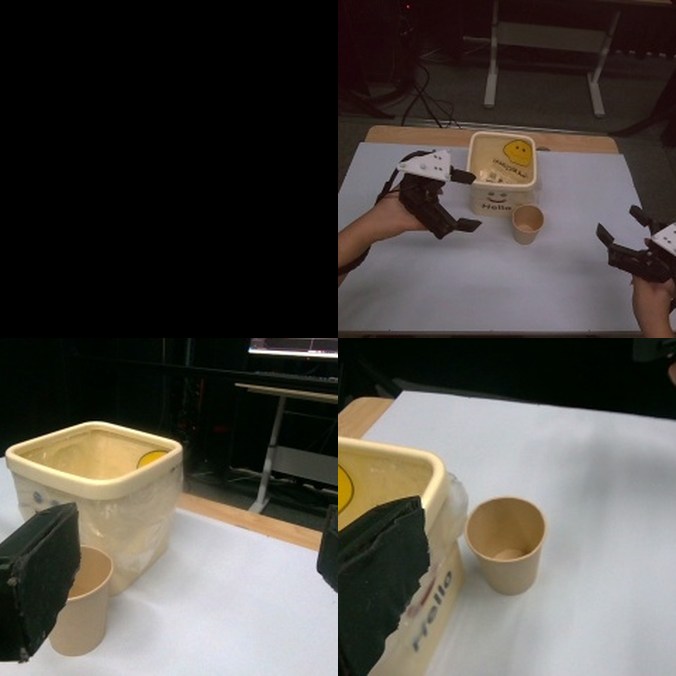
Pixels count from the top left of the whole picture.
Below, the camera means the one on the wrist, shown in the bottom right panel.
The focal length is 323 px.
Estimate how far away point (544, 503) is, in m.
0.420
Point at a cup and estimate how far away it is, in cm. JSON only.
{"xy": [506, 543], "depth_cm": 35.8}
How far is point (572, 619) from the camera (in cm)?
31.7
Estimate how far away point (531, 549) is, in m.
0.352
